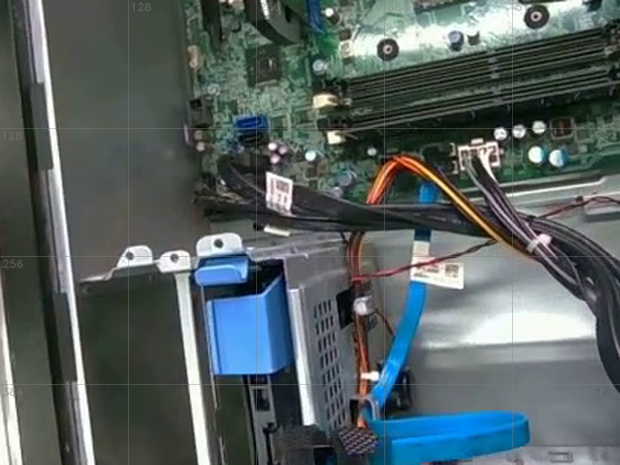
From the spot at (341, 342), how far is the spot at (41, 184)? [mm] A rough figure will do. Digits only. 134
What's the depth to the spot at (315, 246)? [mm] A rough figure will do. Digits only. 265
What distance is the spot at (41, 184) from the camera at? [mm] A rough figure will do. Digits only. 213
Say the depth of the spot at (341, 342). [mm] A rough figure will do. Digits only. 257
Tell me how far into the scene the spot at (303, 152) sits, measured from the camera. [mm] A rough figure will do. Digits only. 340
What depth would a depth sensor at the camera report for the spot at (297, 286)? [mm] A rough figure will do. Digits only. 218
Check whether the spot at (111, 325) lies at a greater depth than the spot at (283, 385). Yep
